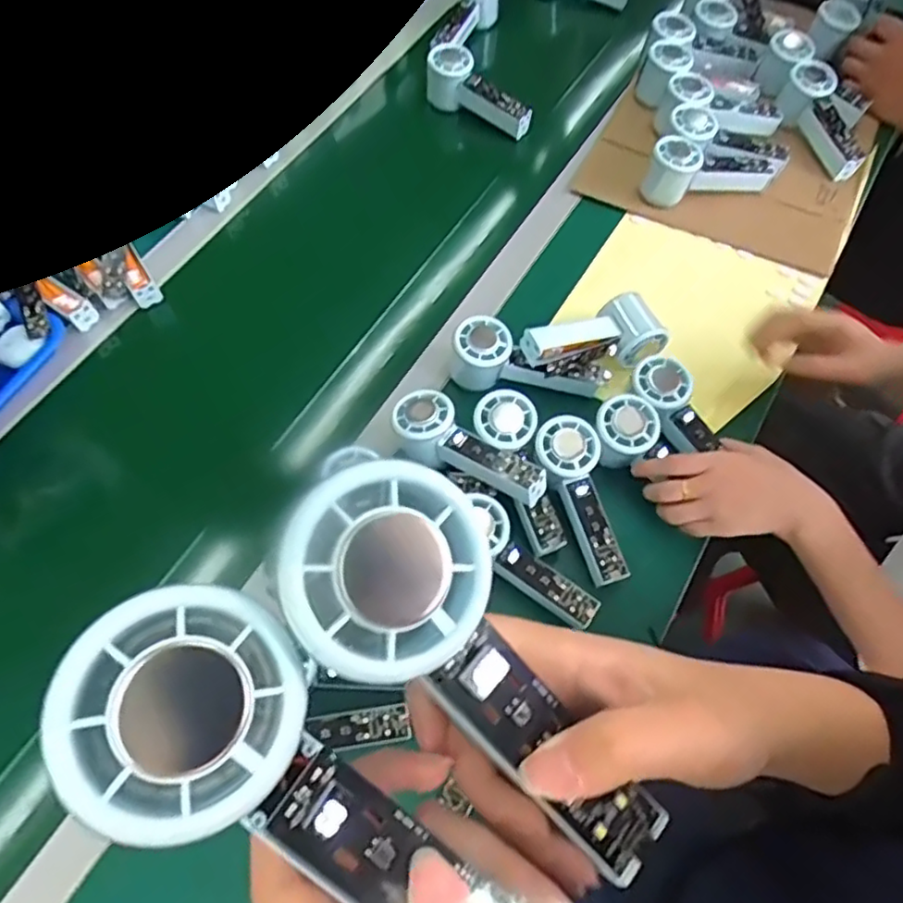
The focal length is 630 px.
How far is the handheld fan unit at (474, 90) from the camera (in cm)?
81.4
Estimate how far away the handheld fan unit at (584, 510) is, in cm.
57.3
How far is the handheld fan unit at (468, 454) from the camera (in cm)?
57.6
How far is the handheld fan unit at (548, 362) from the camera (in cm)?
63.7
